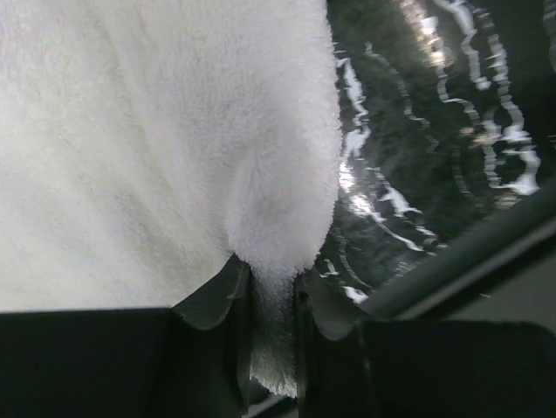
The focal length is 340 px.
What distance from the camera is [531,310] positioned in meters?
0.20

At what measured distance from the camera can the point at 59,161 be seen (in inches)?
5.99

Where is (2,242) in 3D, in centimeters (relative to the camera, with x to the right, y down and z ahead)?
(-13.4, 1.6, 16.3)

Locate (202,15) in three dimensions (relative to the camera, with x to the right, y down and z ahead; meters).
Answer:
(-0.027, -0.070, 0.122)

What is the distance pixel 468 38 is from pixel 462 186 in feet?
0.23

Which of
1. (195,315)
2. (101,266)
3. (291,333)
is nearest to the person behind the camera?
(195,315)

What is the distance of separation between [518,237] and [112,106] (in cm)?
21.7

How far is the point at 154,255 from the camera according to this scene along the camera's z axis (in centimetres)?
16.3

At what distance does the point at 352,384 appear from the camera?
4.5 centimetres

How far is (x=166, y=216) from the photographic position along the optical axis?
0.15m

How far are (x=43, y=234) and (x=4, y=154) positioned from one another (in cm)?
4.0

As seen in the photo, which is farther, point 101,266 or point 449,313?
point 449,313

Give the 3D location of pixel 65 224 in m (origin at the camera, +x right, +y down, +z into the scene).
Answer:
(-0.102, 0.007, 0.162)

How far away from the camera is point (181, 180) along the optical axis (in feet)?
0.48

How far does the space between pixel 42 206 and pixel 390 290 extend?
18.4cm

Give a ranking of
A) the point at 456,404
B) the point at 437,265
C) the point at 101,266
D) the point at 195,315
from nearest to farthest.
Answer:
1. the point at 456,404
2. the point at 195,315
3. the point at 101,266
4. the point at 437,265

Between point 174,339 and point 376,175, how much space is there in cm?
14.3

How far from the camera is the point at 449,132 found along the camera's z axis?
0.16 meters

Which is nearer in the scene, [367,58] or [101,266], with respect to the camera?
[367,58]

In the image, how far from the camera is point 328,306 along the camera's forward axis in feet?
0.27

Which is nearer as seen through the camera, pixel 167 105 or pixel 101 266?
pixel 167 105

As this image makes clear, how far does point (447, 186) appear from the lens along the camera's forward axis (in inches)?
6.78
